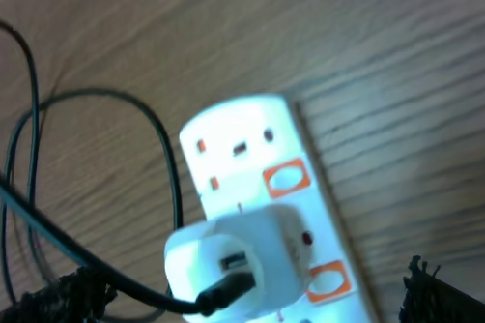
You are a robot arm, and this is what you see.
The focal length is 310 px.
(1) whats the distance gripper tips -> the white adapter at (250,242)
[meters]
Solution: 0.036
